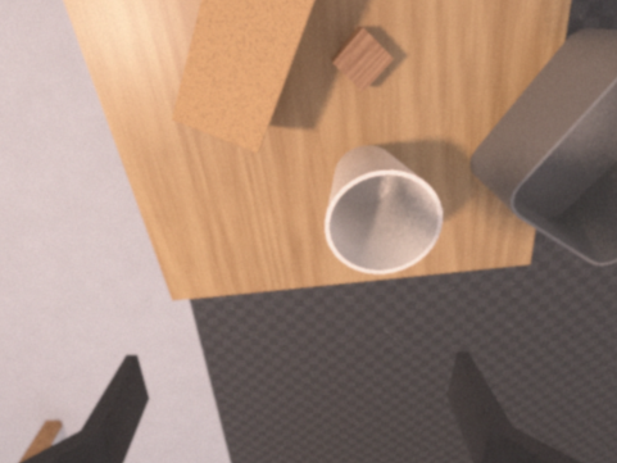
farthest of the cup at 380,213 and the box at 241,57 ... the cup
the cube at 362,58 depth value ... 28.6 centimetres
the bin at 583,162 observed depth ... 35.3 centimetres
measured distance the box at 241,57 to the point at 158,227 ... 20.6 centimetres
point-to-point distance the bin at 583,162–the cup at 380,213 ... 18.1 centimetres
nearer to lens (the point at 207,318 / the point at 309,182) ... the point at 309,182
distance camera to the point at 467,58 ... 31.5 centimetres
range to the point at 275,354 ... 46.7 centimetres
